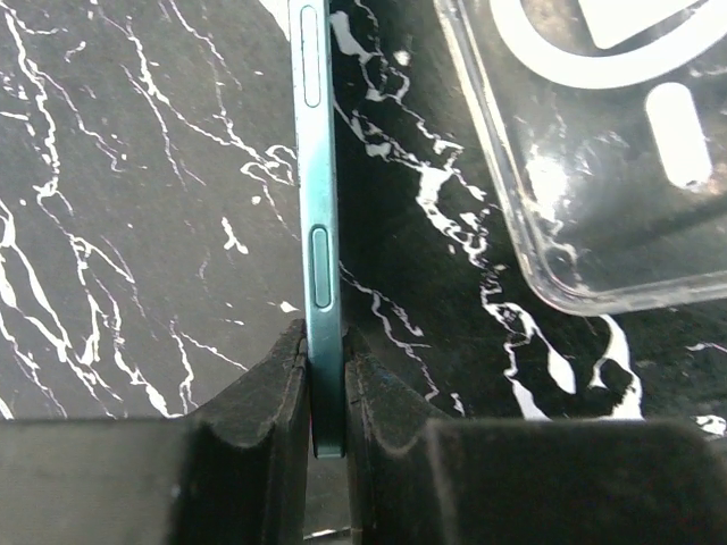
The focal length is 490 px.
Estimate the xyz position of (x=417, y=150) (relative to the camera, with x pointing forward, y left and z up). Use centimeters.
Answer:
(15.6, -1.7, 3.8)

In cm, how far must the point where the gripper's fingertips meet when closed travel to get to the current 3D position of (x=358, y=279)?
3.3

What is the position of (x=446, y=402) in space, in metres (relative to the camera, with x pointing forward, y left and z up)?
(0.178, -0.030, -0.047)

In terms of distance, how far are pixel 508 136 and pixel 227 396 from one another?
0.108 m

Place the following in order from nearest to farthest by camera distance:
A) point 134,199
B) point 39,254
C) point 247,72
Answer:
point 247,72 < point 134,199 < point 39,254

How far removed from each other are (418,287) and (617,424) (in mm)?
133

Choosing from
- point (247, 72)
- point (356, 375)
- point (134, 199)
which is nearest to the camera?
point (356, 375)

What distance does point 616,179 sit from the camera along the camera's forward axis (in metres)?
0.139

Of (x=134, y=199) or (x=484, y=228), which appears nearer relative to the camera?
(x=484, y=228)

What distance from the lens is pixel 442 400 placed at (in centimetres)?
17.8

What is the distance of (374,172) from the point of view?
163 mm

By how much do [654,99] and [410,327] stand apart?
97 mm

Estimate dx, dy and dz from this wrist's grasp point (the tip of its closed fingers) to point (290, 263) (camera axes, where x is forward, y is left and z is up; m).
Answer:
(0.036, 0.016, 0.022)

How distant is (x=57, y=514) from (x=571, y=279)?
0.483 ft

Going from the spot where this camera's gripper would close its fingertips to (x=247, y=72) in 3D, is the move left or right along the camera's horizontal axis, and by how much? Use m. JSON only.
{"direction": "left", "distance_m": 0.029}

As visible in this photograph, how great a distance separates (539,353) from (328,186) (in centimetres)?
9.2

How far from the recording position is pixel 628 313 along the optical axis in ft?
0.485

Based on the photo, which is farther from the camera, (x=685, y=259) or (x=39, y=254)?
(x=39, y=254)

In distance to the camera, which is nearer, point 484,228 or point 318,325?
point 318,325

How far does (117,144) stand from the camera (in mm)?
199

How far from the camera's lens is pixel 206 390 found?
0.721 feet

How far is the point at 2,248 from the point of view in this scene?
0.806ft

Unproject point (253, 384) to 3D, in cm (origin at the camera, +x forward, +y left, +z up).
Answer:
(9.5, 2.2, -2.2)

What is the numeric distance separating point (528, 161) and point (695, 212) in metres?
0.045

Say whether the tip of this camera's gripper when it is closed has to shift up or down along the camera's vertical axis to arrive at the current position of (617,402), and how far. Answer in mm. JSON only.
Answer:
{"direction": "down", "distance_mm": 21}

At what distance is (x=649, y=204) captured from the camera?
0.453 ft

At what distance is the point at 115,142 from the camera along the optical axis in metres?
0.199
